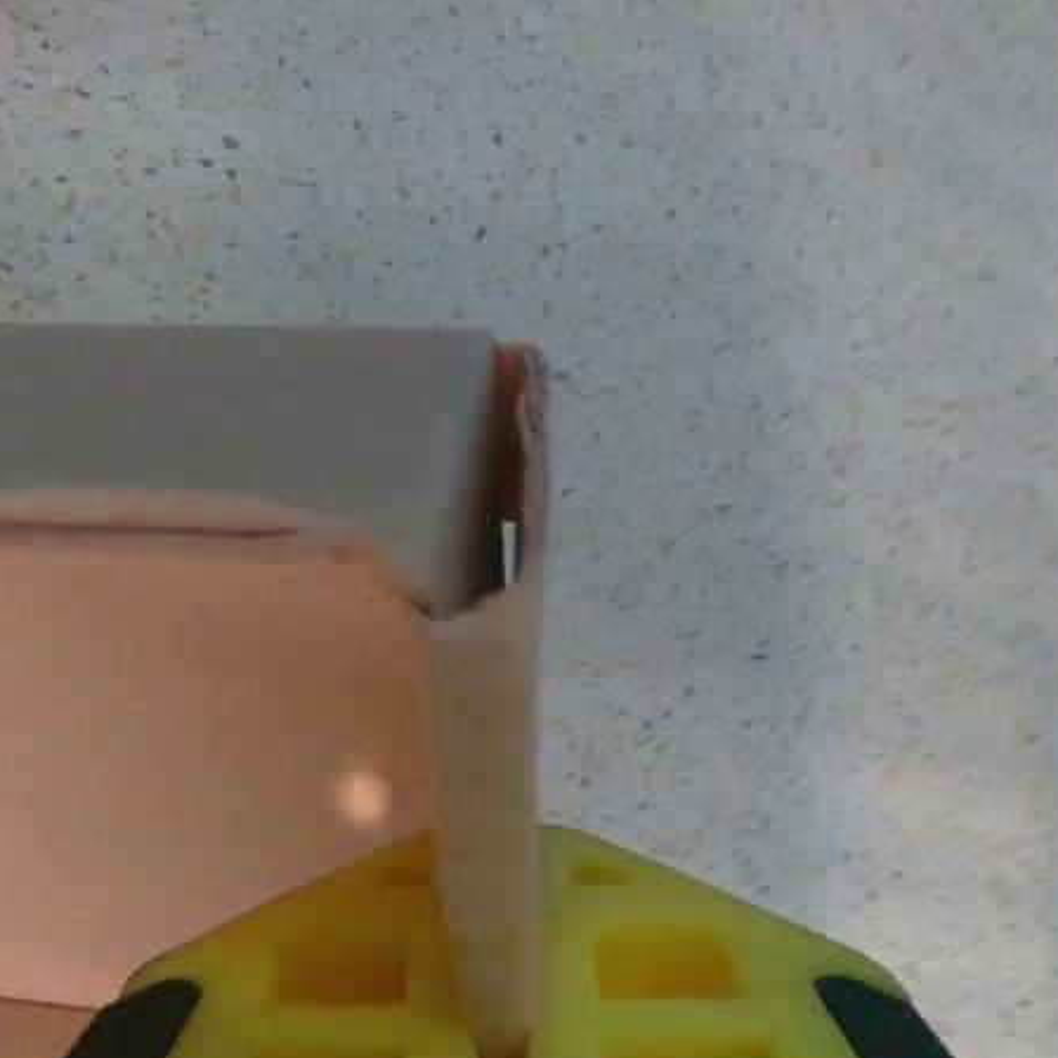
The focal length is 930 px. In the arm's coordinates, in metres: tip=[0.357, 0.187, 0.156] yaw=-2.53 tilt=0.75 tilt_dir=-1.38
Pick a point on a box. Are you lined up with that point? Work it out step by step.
Box: at (5, 815)
Spot straight below the gripper: (292, 796)
Error right in the image ≈ -0.054 m
Error up in the image ≈ 0.003 m
Image right, in the arm's axes = (cos(yaw), sin(yaw)) = (cos(-2.53), sin(-2.53)) = (-0.819, -0.574)
Image up, in the arm's axes = (-sin(yaw), cos(yaw)) = (0.574, -0.819)
Move = error right · image right + error up · image up = -0.054 · (-0.819, -0.574) + 0.003 · (0.574, -0.819) = (0.046, 0.029) m
New position = tip + move = (0.357, 0.187) + (0.046, 0.029) = (0.403, 0.216) m
Distance to move = √(0.046² + 0.029²) = 0.054 m
Lined up (within 0.02 m)? 0.054 ≥ 0.02, so no
